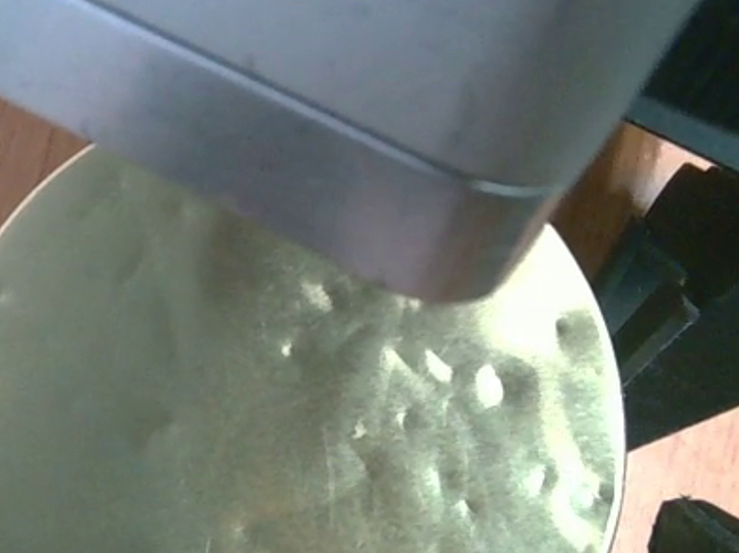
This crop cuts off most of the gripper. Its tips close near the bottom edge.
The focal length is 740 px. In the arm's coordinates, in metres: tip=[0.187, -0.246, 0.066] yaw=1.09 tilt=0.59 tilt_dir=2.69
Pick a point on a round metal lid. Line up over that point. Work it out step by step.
Round metal lid: pixel (250, 489)
Going straight down, the gripper lands at: (310, 547)
Offset right in the picture ≈ -0.007 m
Offset up in the picture ≈ 0.009 m
Picture right, in the arm's axes = (cos(yaw), sin(yaw)) = (cos(1.09), sin(1.09)) = (0.462, 0.887)
Picture up, in the arm's axes = (-sin(yaw), cos(yaw)) = (-0.887, 0.462)
Move = offset right · picture right + offset up · picture up = -0.007 · (0.462, 0.887) + 0.009 · (-0.887, 0.462) = (-0.011, -0.002) m
Target = tip + move = (0.187, -0.246) + (-0.011, -0.002) = (0.176, -0.248) m
Distance to move = √((-0.011)² + (-0.002)²) = 0.011 m
Already lined up (within 0.02 m)? 0.011 < 0.02, so yes
